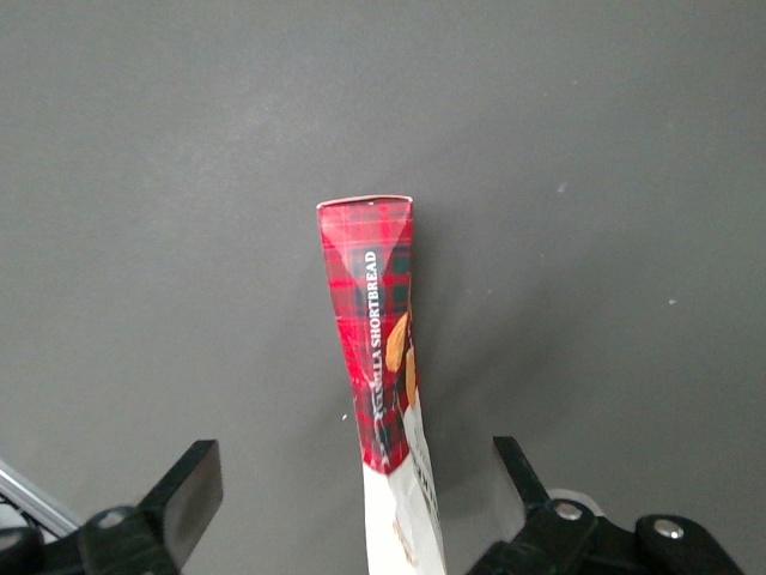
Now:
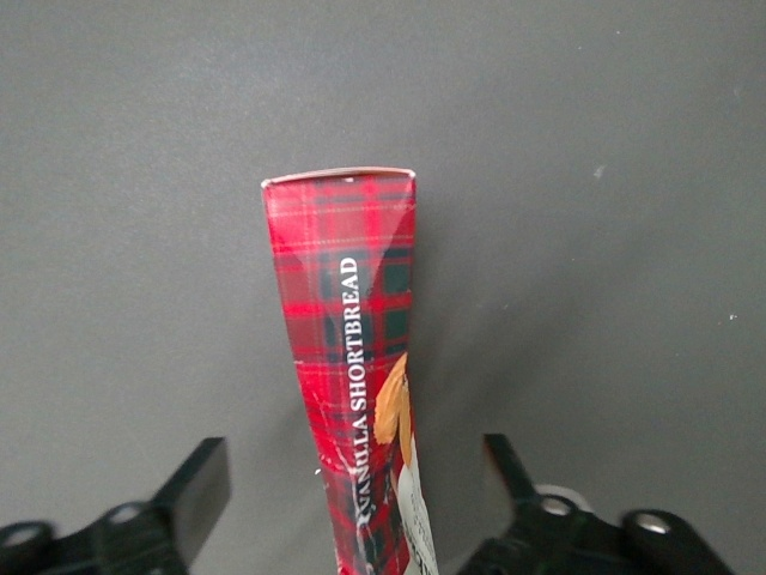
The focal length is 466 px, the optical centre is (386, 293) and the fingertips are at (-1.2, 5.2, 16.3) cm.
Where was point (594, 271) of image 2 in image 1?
[559, 264]
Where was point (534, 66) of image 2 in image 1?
[510, 109]
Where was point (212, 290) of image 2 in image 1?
[268, 278]
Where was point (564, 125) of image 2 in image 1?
[534, 152]
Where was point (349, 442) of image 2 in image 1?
[370, 366]
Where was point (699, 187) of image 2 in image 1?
[643, 199]
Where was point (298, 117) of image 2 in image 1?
[332, 150]
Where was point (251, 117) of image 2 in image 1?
[298, 150]
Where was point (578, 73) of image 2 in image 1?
[544, 113]
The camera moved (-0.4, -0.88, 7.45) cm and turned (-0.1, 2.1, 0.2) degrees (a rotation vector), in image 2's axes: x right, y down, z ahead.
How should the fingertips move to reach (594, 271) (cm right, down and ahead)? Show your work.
Match in image 1: (559, 264)
Lens distortion: small
Corrected for the turn = (559, 264) rotated by (0.1, -2.1, -0.2) degrees = (540, 263)
Parallax in x = 540 − 594 = -54 px
Pixels from centre = 540 − 386 = 154 px
Depth = (focal length × move right − pixels from centre × move ahead) / parallax = (466 × (-0.4) − 154 × 7.45) / (-54) = (-186.4 − 1147.3) / (-54) = -1333.7 / (-54) = 24.7 cm
Right of the camera = (x − centre x) × depth / focal length = (594 − 386) × 24.7 / 466 = 11.0 cm
Down from the camera = (y − centre y) × depth / focal length = (271 − 293) × 24.7 / 466 = -1.2 cm
Offset = (right, down, depth) − fingertips = (11.0, -1.2, 24.7) − (-1.2, 5.2, 16.3) = (12.2, -6.4, 8.4) cm
Would the fingertips close on that exact spot? no
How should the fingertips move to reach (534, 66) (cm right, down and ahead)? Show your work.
Match in image 1: (510, 109)
Lens distortion: small
Corrected for the turn = (510, 109) rotated by (0.1, -2.1, -0.2) degrees = (491, 109)
Parallax in x = 491 − 534 = -43 px
Pixels from centre = 491 − 386 = 105 px
Depth = (focal length × move right − pixels from centre × move ahead) / parallax = (466 × (-0.4) − 105 × 7.45) / (-43) = (-186.4 − 782.25) / (-43) = -968.65 / (-43) = 22.5 cm
Right of the camera = (x − centre x) × depth / focal length = (534 − 386) × 22.5 / 466 = 7.1 cm
Down from the camera = (y − centre y) × depth / focal length = (66 − 293) × 22.5 / 466 = -11.0 cm
Offset = (right, down, depth) − fingertips = (7.1, -11.0, 22.5) − (-1.2, 5.2, 16.3) = (8.3, -16.2, 6.2) cm
Would the fingertips close on that exact spot? no
